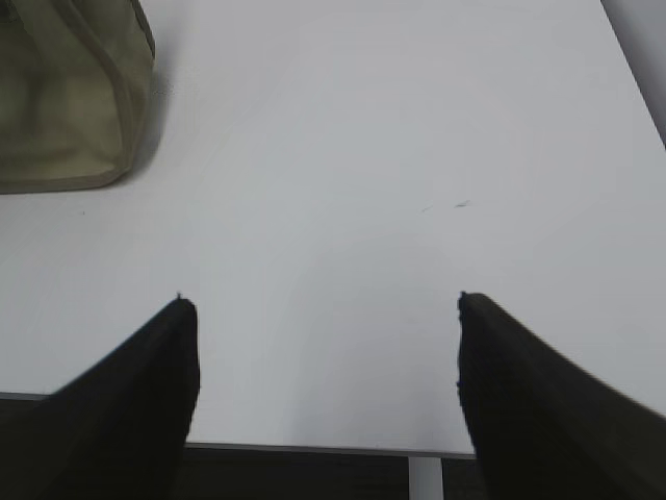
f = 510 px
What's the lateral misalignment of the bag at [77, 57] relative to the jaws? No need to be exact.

Just about 17 cm to the left.

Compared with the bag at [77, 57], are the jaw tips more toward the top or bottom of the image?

The jaw tips are nearer the bottom of the image than the bag at [77, 57].

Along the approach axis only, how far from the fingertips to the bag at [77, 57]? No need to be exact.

Around 27 cm to go.

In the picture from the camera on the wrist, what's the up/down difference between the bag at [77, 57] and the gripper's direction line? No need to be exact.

Offset is 4 cm up.

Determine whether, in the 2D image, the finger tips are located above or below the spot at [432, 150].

The finger tips appear below the spot at [432, 150] in the 2D image.

